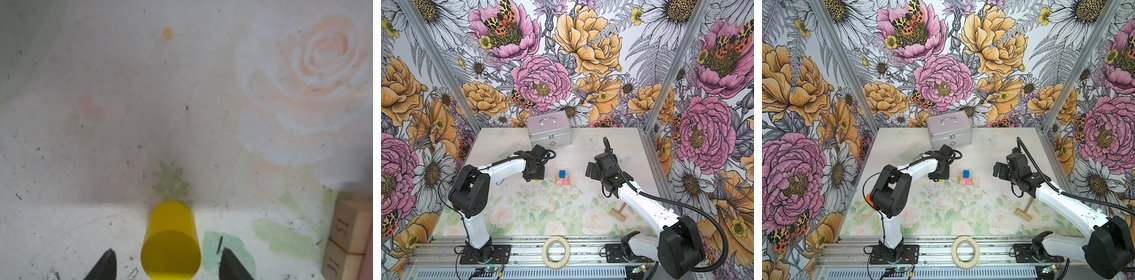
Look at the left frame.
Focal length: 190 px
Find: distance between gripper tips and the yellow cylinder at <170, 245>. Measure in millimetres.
9 mm
